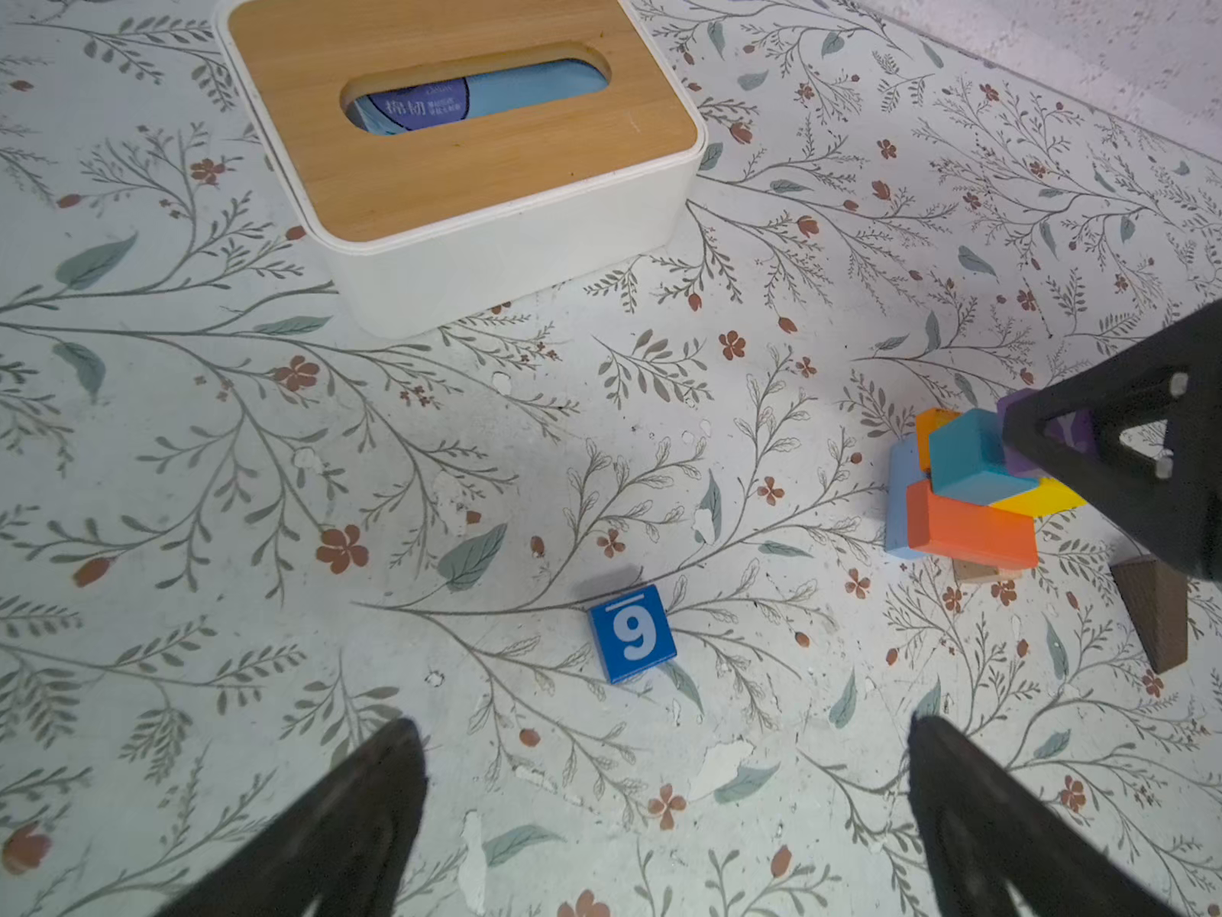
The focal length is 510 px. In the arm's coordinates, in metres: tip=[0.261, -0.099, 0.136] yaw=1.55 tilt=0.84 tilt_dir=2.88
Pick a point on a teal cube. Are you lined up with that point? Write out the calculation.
Teal cube: at (967, 453)
Spot straight below the gripper: (586, 693)
Gap right in the picture ≈ 0.151 m
Gap up in the picture ≈ 0.088 m
Picture right, in the arm's axes = (cos(yaw), sin(yaw)) = (cos(1.55), sin(1.55)) = (0.021, 1.000)
Picture up, in the arm's axes = (-sin(yaw), cos(yaw)) = (-1.000, 0.021)
Move = gap right * picture right + gap up * picture up = 0.151 * (0.021, 1.000) + 0.088 * (-1.000, 0.021) = (-0.085, 0.153) m
Goal = tip + move = (0.261, -0.099) + (-0.085, 0.153) = (0.176, 0.054) m
Length of the move = sqrt((-0.085)^2 + 0.153^2) = 0.175 m
Lined up (within 0.02 m)? 0.175 >= 0.02, so no
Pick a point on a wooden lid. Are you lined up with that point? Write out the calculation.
Wooden lid: at (325, 52)
Spot straight below the gripper: (586, 693)
Gap right in the picture ≈ -0.121 m
Gap up in the picture ≈ 0.231 m
Picture right, in the arm's axes = (cos(yaw), sin(yaw)) = (cos(1.55), sin(1.55)) = (0.021, 1.000)
Picture up, in the arm's axes = (-sin(yaw), cos(yaw)) = (-1.000, 0.021)
Move = gap right * picture right + gap up * picture up = -0.121 * (0.021, 1.000) + 0.231 * (-1.000, 0.021) = (-0.234, -0.116) m
Goal = tip + move = (0.261, -0.099) + (-0.234, -0.116) = (0.027, -0.215) m
Length of the move = sqrt((-0.234)^2 + (-0.116)^2) = 0.261 m
Lined up (within 0.02 m)? 0.261 >= 0.02, so no
